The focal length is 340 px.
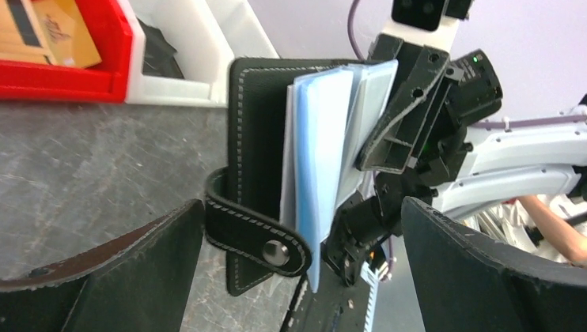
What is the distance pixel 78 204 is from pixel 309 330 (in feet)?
0.89

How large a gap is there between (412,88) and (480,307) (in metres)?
0.20

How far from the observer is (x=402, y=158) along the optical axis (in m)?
0.27

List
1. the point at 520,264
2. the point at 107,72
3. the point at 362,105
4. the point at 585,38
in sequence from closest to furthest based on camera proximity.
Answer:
the point at 520,264
the point at 362,105
the point at 107,72
the point at 585,38

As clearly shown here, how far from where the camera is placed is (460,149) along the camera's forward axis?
0.38 meters

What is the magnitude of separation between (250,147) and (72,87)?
0.25 m

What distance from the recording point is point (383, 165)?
258 millimetres

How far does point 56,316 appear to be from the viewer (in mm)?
63

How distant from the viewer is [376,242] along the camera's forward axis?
550 millimetres

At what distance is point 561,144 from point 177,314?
1.503 feet

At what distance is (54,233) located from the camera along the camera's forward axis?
26.4 cm

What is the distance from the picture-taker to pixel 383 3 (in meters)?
0.66

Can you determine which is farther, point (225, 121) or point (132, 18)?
point (225, 121)

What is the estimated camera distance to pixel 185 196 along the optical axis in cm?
36.7

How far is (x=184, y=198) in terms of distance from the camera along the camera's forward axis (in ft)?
1.20

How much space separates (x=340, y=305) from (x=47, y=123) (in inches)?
14.98

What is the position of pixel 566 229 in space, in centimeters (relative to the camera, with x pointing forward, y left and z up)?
(117.0, -97.0, -22.6)

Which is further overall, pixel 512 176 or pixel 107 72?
pixel 512 176

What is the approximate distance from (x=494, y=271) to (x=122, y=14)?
36.0 cm

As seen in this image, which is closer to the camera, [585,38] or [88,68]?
[88,68]

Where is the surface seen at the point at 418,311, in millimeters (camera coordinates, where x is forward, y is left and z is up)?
(581, -215, -250)

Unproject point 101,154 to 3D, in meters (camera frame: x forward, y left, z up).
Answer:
(0.324, 0.179, 0.011)

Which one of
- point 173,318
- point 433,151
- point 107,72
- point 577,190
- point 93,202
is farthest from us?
point 577,190
